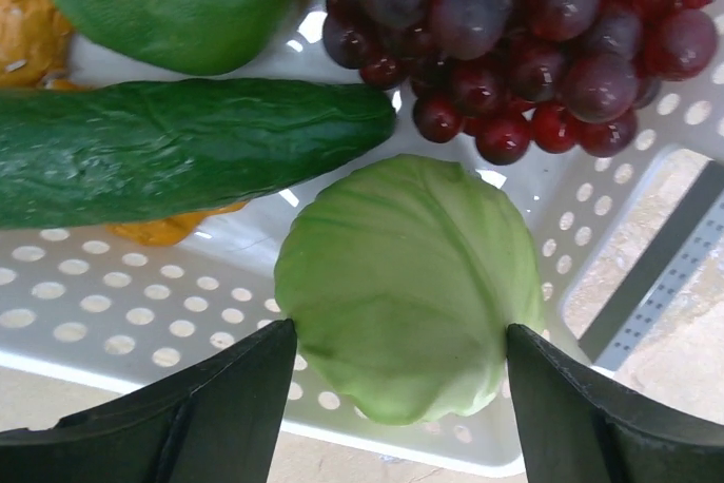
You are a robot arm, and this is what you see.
Relative to the jaws, the side-to-side position of the green cabbage seen at (x=406, y=269) is 0.2 centimetres right.
